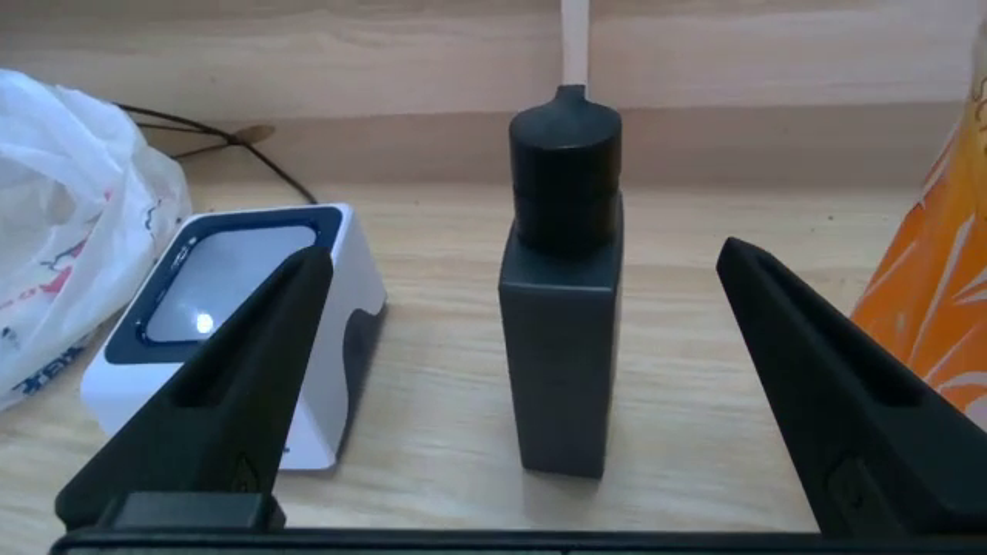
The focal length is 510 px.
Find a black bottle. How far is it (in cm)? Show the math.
Pixel: (563, 253)
Edges: (500, 276), (619, 283)
Size in pixels = sqrt((619 - 500)**2 + (283 - 276)**2) = 119 px
Physical size ~ 3.4 cm
Distance = focal length * physical size / size in pixels = 510 * 3.4 / 119 = 14.6 cm
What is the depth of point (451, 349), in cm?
26.8
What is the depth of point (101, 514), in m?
0.06
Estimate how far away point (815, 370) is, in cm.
8.6
